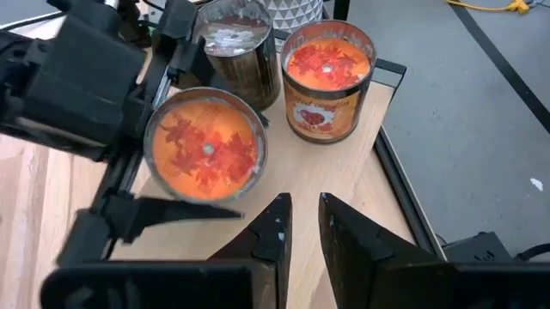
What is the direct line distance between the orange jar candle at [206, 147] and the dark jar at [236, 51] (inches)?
3.6 inches.

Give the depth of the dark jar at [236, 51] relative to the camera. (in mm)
234 millimetres.

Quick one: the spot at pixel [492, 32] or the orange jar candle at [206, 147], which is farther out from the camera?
The spot at pixel [492, 32].

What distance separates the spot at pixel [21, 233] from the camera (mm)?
430 millimetres.

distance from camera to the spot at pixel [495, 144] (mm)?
1327 millimetres.

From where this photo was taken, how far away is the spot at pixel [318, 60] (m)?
0.241 metres.

